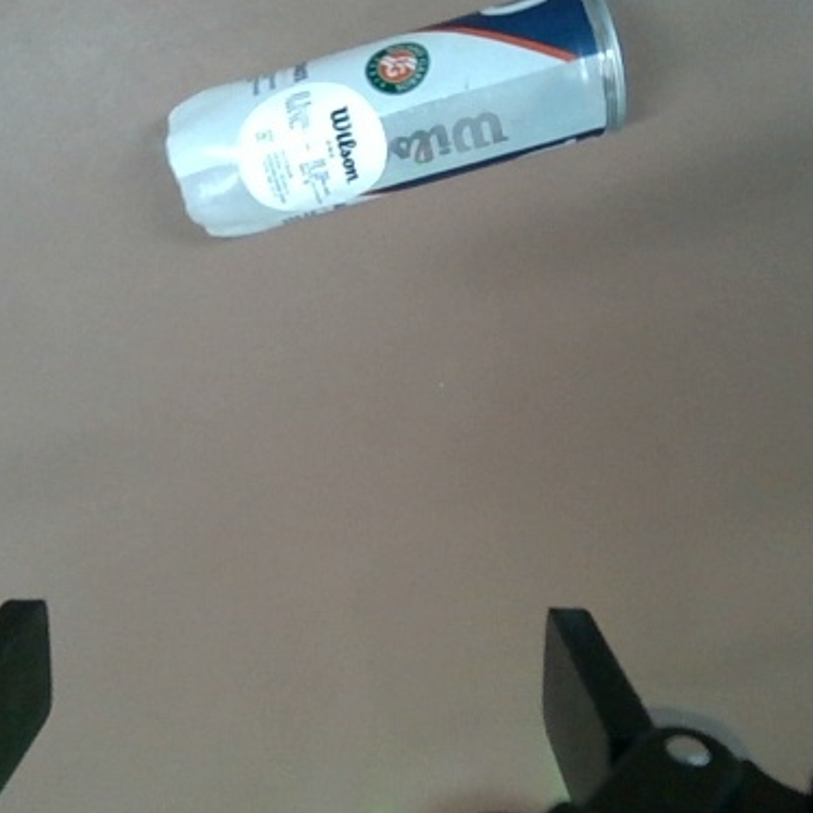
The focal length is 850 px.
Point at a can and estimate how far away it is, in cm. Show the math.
Position in the image: (511, 79)
Edge pixels: (177, 175), (617, 49)
Apparent size = sqrt((617 - 177)^2 + (175 - 49)^2) = 458 px
True size ≈ 21.1 cm
Distance = focal length * true size / apparent size = 850 * 21.1 / 458 = 39.2 cm
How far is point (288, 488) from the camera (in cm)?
53.5
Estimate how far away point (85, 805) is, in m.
0.630
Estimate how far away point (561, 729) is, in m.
0.139
